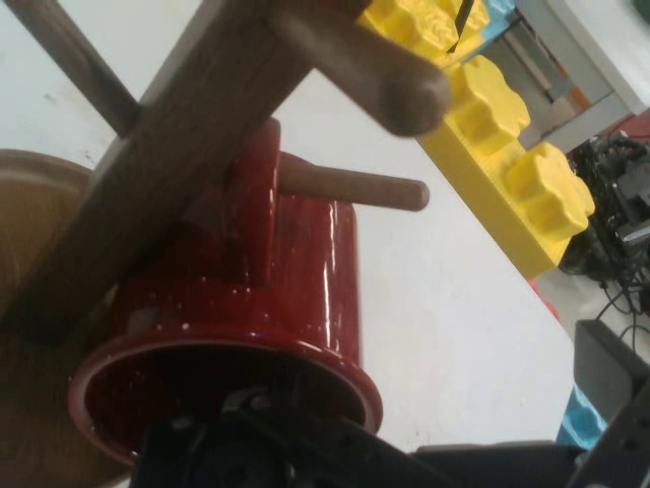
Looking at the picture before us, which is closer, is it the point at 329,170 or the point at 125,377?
the point at 329,170

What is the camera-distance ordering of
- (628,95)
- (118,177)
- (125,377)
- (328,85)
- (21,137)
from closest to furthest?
(118,177) → (125,377) → (21,137) → (328,85) → (628,95)

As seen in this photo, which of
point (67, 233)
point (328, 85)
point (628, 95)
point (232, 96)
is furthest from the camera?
point (628, 95)

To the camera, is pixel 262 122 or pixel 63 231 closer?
pixel 262 122

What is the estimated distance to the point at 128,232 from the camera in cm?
18.0

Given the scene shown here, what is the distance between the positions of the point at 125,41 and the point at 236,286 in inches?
9.90

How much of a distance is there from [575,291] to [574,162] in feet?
1.228

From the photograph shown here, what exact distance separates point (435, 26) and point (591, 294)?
1299mm

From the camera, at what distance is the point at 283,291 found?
0.598 feet

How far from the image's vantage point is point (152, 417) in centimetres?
22.6

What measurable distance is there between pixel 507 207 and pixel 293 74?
0.704 metres

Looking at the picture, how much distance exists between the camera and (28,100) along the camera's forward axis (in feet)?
1.013

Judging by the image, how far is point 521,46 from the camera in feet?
8.014

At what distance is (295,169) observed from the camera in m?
0.170

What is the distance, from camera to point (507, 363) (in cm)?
46.2

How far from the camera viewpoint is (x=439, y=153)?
808 millimetres

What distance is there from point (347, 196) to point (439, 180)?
36.4 cm

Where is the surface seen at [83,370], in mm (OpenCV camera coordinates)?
(-68, 36, 175)

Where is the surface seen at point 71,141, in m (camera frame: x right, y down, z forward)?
(-0.129, -0.051, 0.313)

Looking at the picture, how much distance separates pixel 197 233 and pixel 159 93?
0.187ft

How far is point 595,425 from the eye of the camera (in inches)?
35.40

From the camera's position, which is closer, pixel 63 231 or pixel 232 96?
pixel 232 96

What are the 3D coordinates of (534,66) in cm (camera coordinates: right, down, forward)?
(82.4, -70.0, 244.9)
